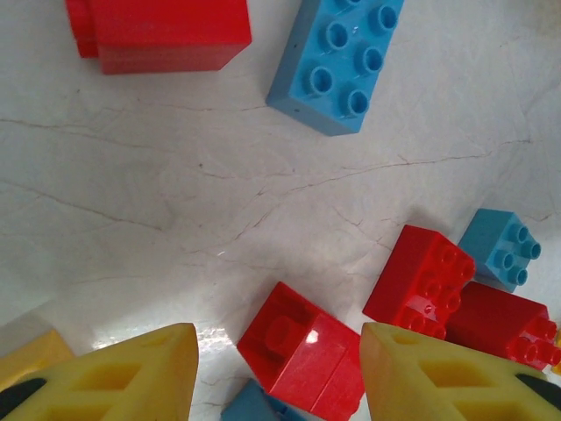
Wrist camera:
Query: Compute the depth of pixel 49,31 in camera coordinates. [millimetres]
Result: 98 mm from the camera.
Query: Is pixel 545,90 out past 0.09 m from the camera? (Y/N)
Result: Y
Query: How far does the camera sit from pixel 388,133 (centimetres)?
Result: Roughly 15.6 cm.
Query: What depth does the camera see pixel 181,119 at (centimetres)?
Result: I'd say 11.7 cm.
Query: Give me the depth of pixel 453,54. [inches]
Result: Roughly 6.6 in.
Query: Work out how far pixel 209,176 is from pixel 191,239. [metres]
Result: That's roughly 0.023 m.
